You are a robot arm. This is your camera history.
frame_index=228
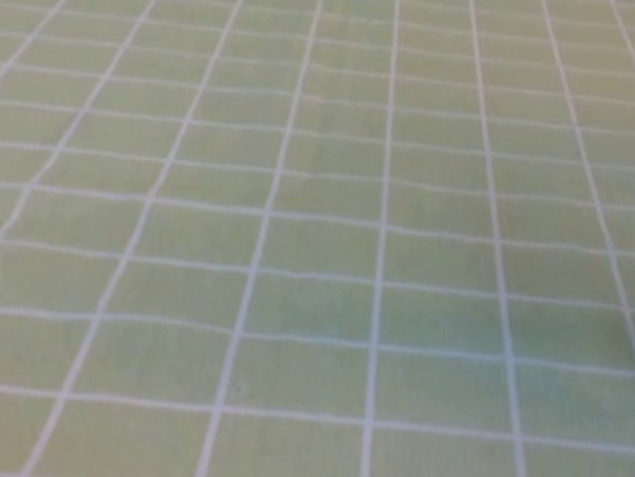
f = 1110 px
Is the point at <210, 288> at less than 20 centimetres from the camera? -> no
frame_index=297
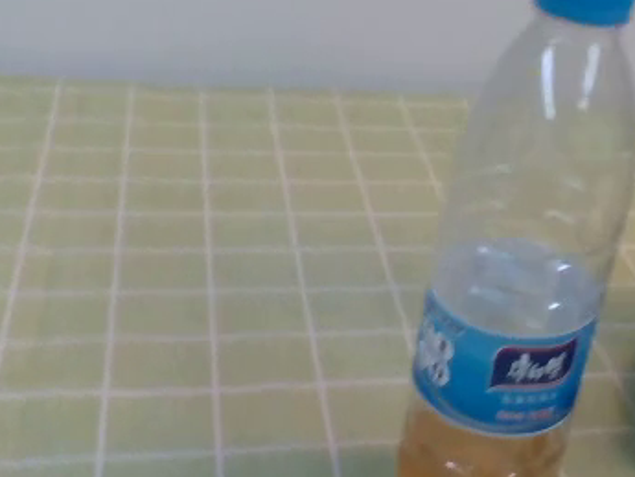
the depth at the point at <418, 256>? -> 60.3 centimetres
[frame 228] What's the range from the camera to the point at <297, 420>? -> 35.0 centimetres
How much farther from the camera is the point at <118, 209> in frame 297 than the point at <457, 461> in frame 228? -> 28.4 centimetres
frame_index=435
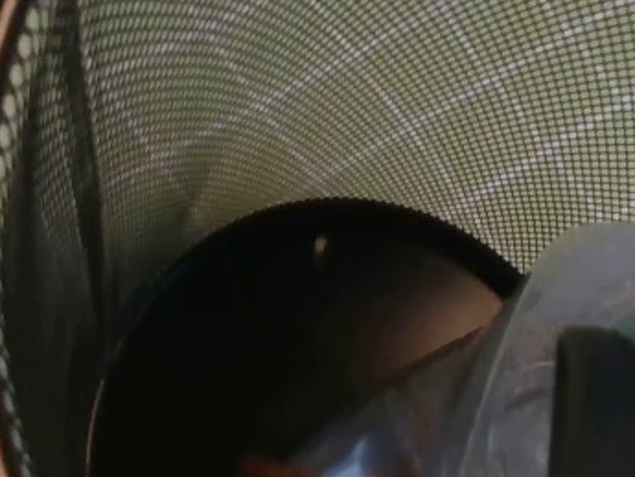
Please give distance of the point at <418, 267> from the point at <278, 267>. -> 5.3 centimetres
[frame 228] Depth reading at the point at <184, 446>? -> 33.8 centimetres
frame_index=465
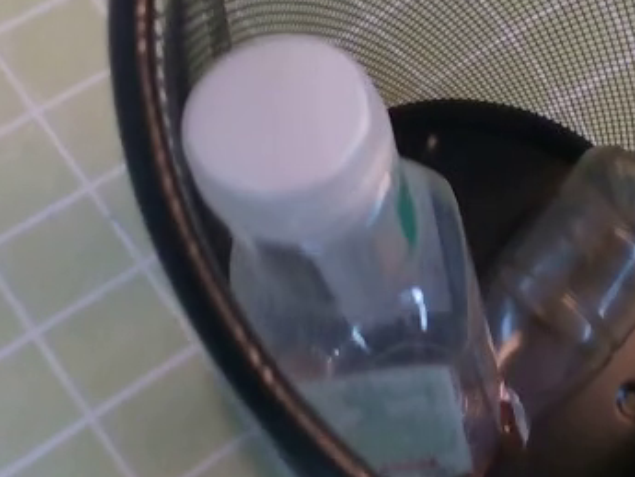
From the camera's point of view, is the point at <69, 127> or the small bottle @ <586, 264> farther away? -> the point at <69, 127>
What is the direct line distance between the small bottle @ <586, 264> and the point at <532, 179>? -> 6.6 centimetres
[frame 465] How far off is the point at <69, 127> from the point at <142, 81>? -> 29.1 centimetres
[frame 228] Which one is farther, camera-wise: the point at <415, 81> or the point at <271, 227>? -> the point at <415, 81>
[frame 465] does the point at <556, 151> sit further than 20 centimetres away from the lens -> yes
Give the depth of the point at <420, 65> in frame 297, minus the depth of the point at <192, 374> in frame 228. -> 41.9 centimetres
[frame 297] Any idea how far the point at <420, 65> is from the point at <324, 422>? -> 36.7 centimetres
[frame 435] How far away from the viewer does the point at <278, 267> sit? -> 40.9 centimetres
